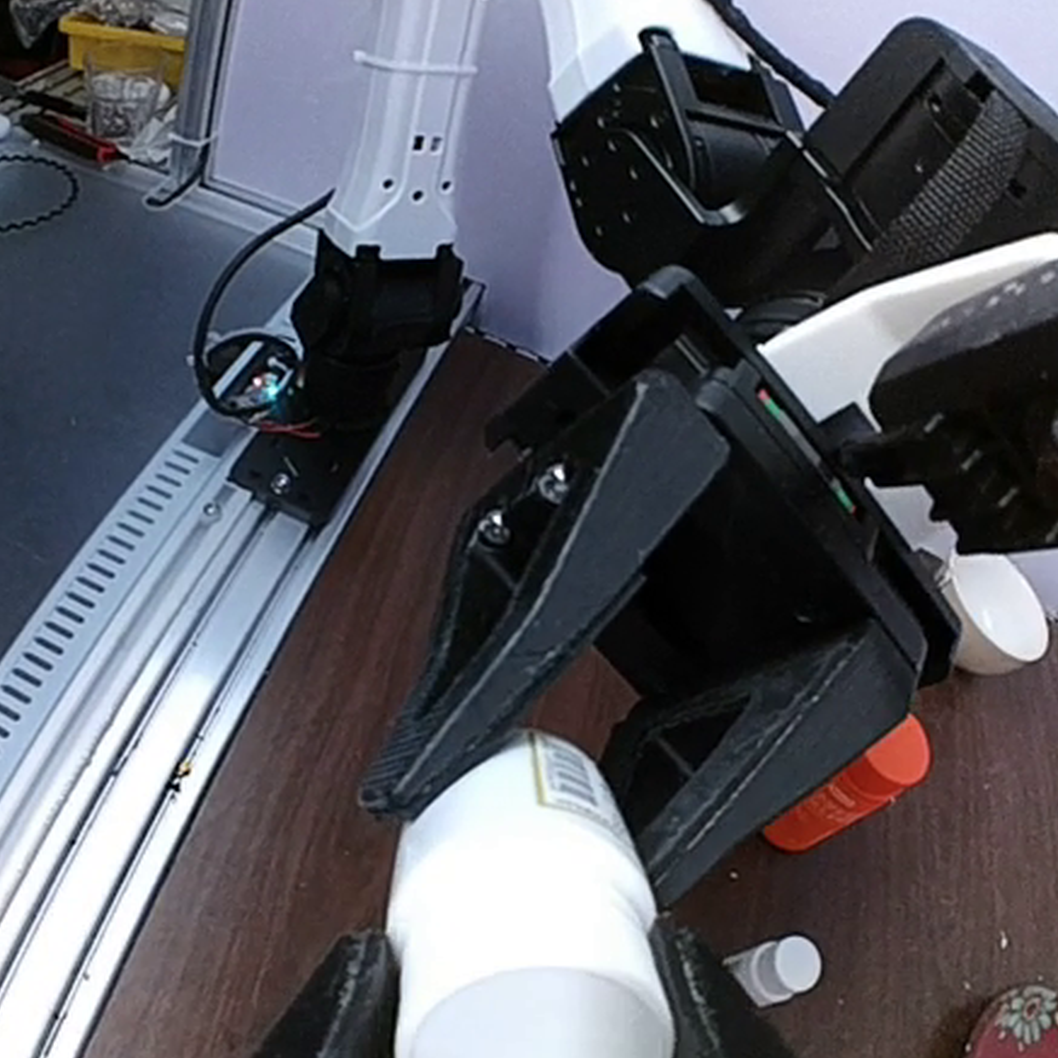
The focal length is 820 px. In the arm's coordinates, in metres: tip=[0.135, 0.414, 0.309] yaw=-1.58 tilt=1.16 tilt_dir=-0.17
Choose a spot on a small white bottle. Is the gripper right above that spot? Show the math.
Small white bottle: pixel (780, 969)
Spot straight below the gripper: (519, 968)
Gap right in the image ≈ 0.224 m
Gap up in the image ≈ 0.045 m
Image right, in the arm's axes = (cos(yaw), sin(yaw)) = (cos(-1.58), sin(-1.58)) = (-0.009, -1.000)
Image up, in the arm's axes = (-sin(yaw), cos(yaw)) = (1.000, -0.009)
Move = gap right · image right + gap up · image up = 0.224 · (-0.009, -1.000) + 0.045 · (1.000, -0.009) = (0.043, -0.224) m
New position = tip + move = (0.135, 0.414) + (0.043, -0.224) = (0.178, 0.190) m
Distance to move = √(0.043² + (-0.224)²) = 0.228 m
Lined up (within 0.02 m)? 0.228 ≥ 0.02, so no
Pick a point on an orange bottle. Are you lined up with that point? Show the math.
Orange bottle: pixel (894, 763)
Spot straight below the gripper: (519, 968)
Gap right in the image ≈ 0.277 m
Gap up in the image ≈ 0.140 m
Image right, in the arm's axes = (cos(yaw), sin(yaw)) = (cos(-1.58), sin(-1.58)) = (-0.009, -1.000)
Image up, in the arm's axes = (-sin(yaw), cos(yaw)) = (1.000, -0.009)
Move = gap right · image right + gap up · image up = 0.277 · (-0.009, -1.000) + 0.140 · (1.000, -0.009) = (0.138, -0.278) m
New position = tip + move = (0.135, 0.414) + (0.138, -0.278) = (0.273, 0.136) m
Distance to move = √(0.138² + (-0.278)²) = 0.310 m
Lined up (within 0.02 m)? 0.310 ≥ 0.02, so no
